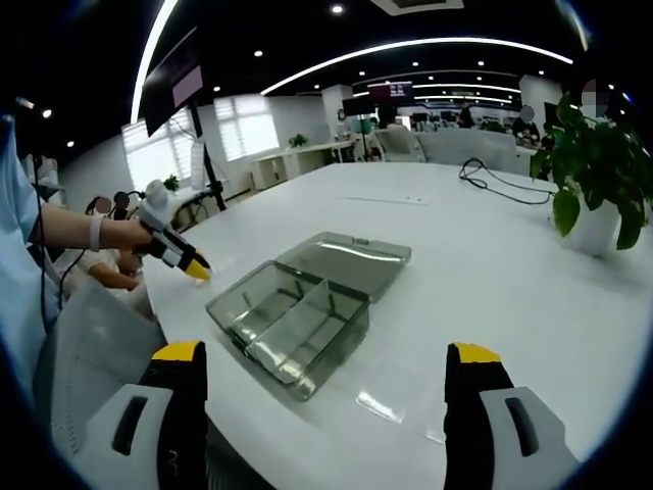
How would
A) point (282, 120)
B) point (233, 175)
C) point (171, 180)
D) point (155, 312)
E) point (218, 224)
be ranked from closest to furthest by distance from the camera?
point (155, 312) → point (218, 224) → point (171, 180) → point (233, 175) → point (282, 120)

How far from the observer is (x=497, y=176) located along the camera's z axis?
0.650 metres

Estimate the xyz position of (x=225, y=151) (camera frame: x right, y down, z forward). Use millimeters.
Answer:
(-2345, -2278, 4244)

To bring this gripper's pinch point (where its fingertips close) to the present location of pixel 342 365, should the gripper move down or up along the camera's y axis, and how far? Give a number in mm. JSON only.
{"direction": "down", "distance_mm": 52}

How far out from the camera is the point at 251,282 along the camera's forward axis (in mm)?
277

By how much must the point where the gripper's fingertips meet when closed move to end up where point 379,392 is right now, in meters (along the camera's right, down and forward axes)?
(0.042, 0.064, 0.031)

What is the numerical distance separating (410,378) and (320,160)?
14.176 feet

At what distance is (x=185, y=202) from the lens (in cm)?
73.8

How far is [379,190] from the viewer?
0.648m

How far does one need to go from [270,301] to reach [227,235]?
356 millimetres

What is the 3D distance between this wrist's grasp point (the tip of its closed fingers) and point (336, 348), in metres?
0.052

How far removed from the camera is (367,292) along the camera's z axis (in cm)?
23.4

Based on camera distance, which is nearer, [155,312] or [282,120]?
[155,312]

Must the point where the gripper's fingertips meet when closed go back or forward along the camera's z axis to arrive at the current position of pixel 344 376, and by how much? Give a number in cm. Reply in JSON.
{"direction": "forward", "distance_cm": 5.4}

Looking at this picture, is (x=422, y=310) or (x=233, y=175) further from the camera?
(x=233, y=175)

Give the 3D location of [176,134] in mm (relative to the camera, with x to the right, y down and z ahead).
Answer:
(-3257, -2493, 3307)

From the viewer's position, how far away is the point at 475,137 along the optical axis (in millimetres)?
788

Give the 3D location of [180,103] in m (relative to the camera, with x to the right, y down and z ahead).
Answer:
(-0.632, -0.628, 0.602)

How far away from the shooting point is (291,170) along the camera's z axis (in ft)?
12.638

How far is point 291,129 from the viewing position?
17.432 ft

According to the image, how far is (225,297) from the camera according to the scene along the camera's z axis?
24.8 centimetres

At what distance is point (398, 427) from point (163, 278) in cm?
55.1

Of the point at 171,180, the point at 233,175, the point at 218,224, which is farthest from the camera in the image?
the point at 233,175

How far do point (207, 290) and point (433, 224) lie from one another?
0.452 meters

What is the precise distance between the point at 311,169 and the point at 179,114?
133.28 inches

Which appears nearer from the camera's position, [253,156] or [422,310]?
[422,310]

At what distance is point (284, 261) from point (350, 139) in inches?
165.02
